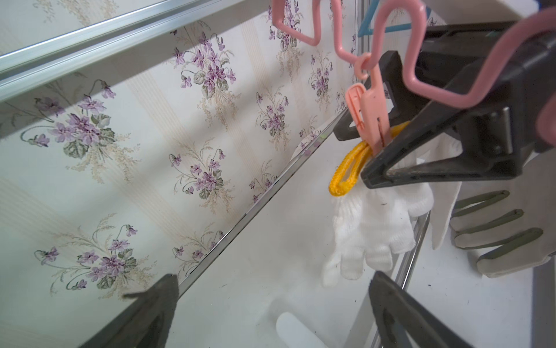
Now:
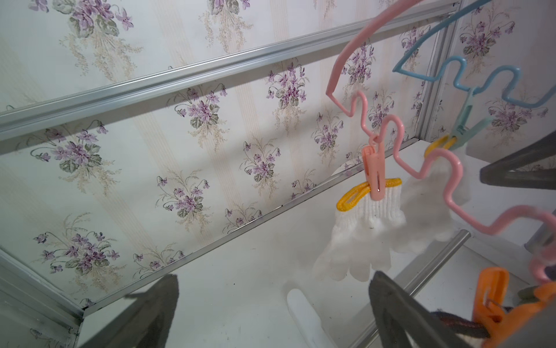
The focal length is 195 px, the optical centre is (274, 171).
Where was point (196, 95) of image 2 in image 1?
[58, 107]
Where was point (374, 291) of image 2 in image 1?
on the gripper
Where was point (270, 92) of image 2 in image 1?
[185, 79]
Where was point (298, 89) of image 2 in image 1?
[222, 67]
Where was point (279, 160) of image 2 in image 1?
[226, 162]
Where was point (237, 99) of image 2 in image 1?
[136, 99]
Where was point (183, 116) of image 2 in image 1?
[46, 145]
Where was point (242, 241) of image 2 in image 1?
[206, 280]
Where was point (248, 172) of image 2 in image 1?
[190, 191]
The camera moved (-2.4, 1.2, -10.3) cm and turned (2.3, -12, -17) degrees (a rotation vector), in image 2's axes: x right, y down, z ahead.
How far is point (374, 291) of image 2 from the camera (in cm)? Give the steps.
In image 1: it moves with the camera, so can't triangulate
Estimated depth ≈ 9.2 cm
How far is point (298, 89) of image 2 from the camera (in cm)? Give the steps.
In image 1: (222, 67)
Lens distortion: small, but non-square pixels can throw off triangulation
Estimated depth ≈ 50.7 cm
